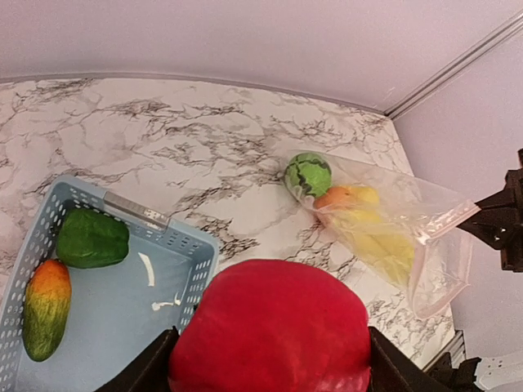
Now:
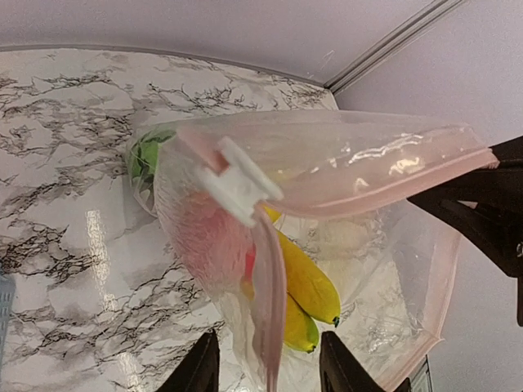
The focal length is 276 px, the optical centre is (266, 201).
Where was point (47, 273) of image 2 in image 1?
[219, 251]
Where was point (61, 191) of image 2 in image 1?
[224, 193]
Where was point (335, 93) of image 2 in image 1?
[393, 119]
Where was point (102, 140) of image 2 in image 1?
[247, 157]
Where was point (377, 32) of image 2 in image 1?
[428, 72]
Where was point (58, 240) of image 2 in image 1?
[226, 228]
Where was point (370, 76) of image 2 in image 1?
[422, 106]
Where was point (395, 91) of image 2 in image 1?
[441, 120]
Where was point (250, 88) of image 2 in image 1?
[336, 119]
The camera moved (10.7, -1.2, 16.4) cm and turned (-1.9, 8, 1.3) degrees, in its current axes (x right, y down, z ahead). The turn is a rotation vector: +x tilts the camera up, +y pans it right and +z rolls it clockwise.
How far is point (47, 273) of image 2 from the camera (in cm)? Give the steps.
Match in image 1: (219, 251)
Lens distortion: too large to triangulate
Depth by eye ~ 21.9 cm
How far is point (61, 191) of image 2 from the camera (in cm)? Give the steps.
Match in image 1: (224, 193)
Lens distortion: too large to triangulate
Depth by eye ~ 25.4 cm
